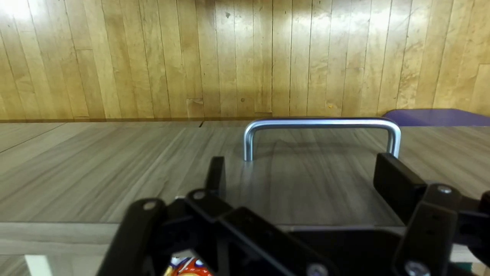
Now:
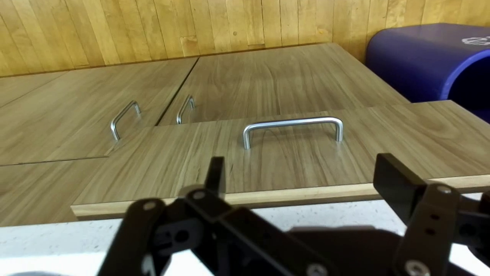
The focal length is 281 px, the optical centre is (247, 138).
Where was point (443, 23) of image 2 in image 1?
[455, 109]
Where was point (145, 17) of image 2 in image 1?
[154, 76]
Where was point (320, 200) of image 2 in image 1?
out of view
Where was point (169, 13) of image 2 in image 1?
[178, 75]
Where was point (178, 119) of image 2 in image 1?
hidden
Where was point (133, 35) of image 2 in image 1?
[139, 92]
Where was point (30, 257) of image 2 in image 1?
out of view
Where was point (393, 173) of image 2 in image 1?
on the gripper
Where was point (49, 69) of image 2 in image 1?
[47, 118]
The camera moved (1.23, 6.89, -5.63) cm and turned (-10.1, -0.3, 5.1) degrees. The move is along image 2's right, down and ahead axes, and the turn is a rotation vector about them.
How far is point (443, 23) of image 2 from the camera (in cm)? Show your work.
Same point in image 1: (455, 109)
Lens distortion: small
Corrected for the turn = (455, 109) rotated by (10.1, 0.3, -5.1) degrees = (460, 38)
Parallax in x = 460 - 443 = 17 px
Pixels from centre = 460 - 247 = 213 px
Depth = (focal length * move right - pixels from centre * move ahead) / parallax = (281 * 1.23 - 213 * (-5.63)) / 17 = (345.63 - (-1199.19)) / 17 = 1544.82 / 17 = 90.9 cm
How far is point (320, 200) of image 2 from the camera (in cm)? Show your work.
Same point in image 1: out of view, so can't triangulate
Estimated depth ~ 25.1 cm
